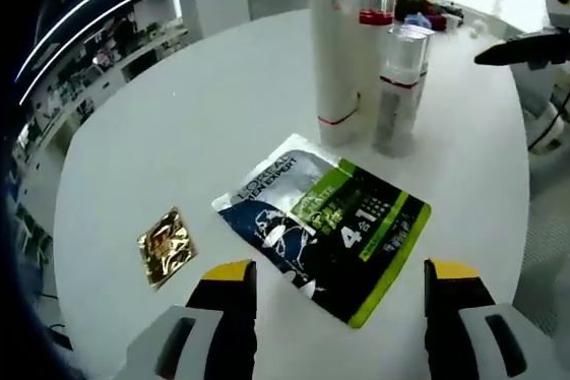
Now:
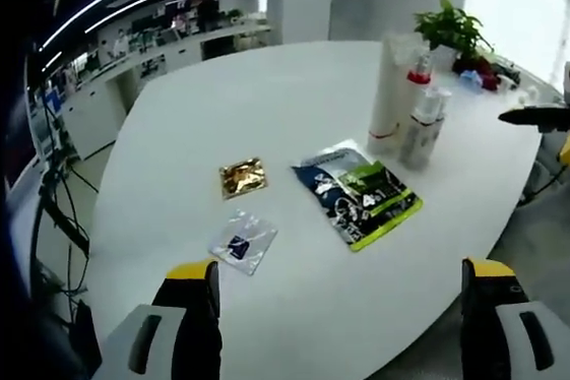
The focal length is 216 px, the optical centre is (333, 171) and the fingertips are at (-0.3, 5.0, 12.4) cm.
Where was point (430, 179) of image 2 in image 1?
[423, 164]
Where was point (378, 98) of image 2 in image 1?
[320, 65]
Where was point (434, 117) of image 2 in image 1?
[418, 72]
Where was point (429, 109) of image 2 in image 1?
[408, 60]
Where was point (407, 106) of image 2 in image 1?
[371, 63]
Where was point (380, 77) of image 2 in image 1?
[316, 40]
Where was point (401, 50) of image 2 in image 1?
out of view
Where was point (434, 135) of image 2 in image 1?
[417, 100]
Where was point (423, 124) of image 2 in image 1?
[403, 86]
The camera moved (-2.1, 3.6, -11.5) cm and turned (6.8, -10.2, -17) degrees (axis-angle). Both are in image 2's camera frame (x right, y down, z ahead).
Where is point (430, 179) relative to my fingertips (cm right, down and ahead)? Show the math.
Same point in image 1: (423, 164)
Lens distortion: small
Without the rotation = (423, 164) rotated by (-6.8, 10.2, 17) degrees = (467, 226)
Shift in y = 226 - 179 = 47 px
Pixels from centre = 226 - 171 = 55 px
Depth = (focal length * move down - pixels from centre * move ahead) / shift = (216 * 3.6 - 55 * (-11.5)) / 47 = (777.6 - (-632.5)) / 47 = 1410.1 / 47 = 30.0 cm
Right of the camera ≈ 14.5 cm
Down from the camera ≈ 1.2 cm
Offset = (right, down, depth) - fingertips = (14.5, 1.2, 30.0) - (-0.3, 5.0, 12.4) = (14.8, -3.8, 17.6) cm
Between the fingers? no
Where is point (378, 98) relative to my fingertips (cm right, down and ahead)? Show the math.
Same point in image 1: (320, 65)
Lens distortion: small
Without the rotation = (320, 65) rotated by (-6.8, 10.2, 17) degrees = (385, 100)
Shift in x = 385 - 378 = 7 px, too small to triangulate
Estimated depth ≈ 27.6 cm
Right of the camera ≈ 6.1 cm
Down from the camera ≈ -9.9 cm
Offset = (right, down, depth) - fingertips = (6.1, -9.9, 27.6) - (-0.3, 5.0, 12.4) = (6.4, -14.9, 15.2) cm
Between the fingers? no
